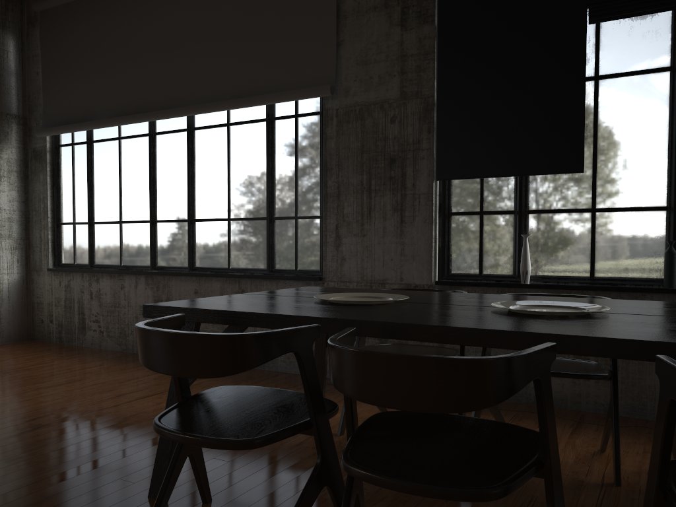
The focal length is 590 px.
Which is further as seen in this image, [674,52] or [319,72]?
[319,72]

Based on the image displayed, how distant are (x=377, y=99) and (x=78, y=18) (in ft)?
14.3

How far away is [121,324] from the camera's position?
7209 mm

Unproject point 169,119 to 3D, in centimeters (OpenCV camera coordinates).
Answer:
(-196, -178, 682)

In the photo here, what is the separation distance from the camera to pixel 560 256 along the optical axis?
478 cm

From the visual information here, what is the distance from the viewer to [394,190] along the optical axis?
5368mm

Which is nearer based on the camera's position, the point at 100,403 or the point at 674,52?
the point at 674,52

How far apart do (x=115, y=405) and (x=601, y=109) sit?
4.55 m

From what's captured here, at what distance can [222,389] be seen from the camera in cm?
287

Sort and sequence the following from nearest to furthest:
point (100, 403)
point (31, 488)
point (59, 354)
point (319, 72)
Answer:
1. point (31, 488)
2. point (100, 403)
3. point (319, 72)
4. point (59, 354)

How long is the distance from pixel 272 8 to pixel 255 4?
0.23 metres

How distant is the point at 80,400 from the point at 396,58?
4070 millimetres

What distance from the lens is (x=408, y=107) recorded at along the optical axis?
17.3 feet

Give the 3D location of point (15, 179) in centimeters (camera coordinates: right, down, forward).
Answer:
(-431, -124, 783)

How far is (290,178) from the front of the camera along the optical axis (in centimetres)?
604

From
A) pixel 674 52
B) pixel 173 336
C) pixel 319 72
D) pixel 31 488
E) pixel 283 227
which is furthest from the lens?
pixel 283 227

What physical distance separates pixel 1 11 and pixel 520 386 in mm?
8526

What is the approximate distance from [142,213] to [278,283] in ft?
7.24

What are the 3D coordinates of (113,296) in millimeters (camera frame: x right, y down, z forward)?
(-2778, 302, 7253)

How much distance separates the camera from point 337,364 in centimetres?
187

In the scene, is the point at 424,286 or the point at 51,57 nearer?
the point at 424,286

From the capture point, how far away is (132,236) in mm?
7203

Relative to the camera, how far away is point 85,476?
331cm
